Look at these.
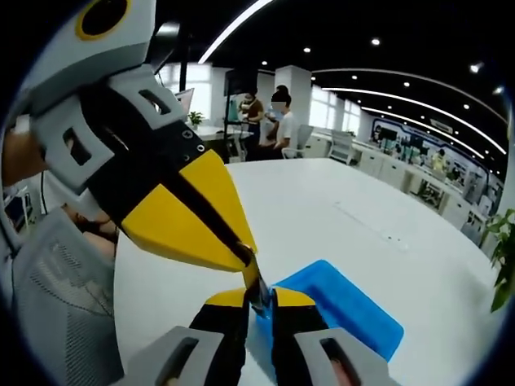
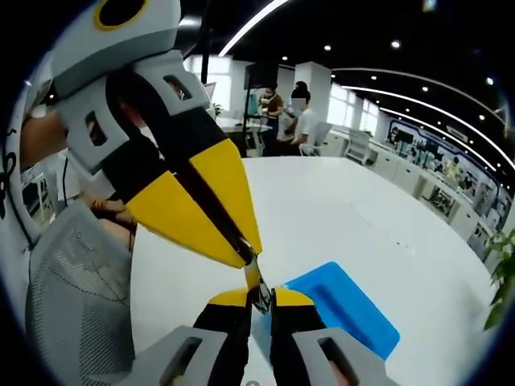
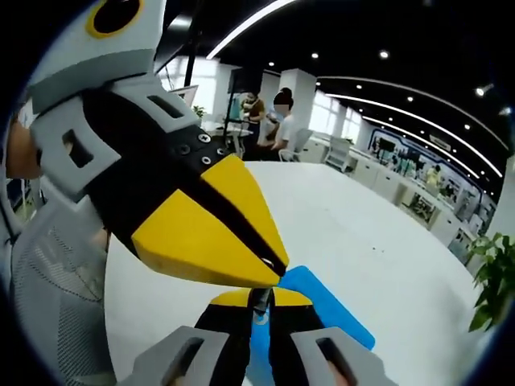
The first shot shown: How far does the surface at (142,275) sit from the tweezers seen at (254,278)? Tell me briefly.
~25 cm
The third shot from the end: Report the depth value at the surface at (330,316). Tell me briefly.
That's 18 cm.
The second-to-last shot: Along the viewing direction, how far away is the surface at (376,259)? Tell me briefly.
That's 29 cm.
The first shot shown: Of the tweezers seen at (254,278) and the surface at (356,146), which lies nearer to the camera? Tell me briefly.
The tweezers seen at (254,278) is nearer the lens.
